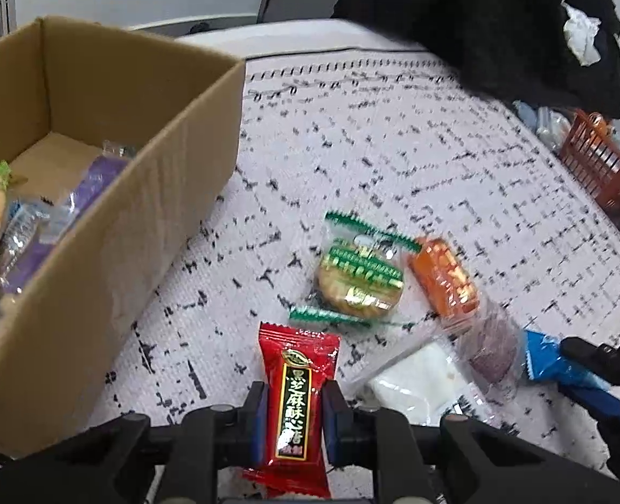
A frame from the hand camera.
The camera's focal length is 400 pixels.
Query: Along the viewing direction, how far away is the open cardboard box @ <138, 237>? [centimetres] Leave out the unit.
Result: 13.9
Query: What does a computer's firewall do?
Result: It monitors network traffic and blocks connections that its rules don't allow.
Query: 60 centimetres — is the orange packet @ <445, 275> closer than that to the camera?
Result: yep
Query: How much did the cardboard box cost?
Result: The photo doesn't show what the box cost, so I can't tell.
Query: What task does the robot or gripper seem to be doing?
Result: sorting or packing wrapped snacks
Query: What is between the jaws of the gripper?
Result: a red wrapped packet
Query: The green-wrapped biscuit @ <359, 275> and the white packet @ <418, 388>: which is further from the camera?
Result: green-wrapped biscuit
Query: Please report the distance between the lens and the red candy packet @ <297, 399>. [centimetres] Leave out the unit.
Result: 12.9
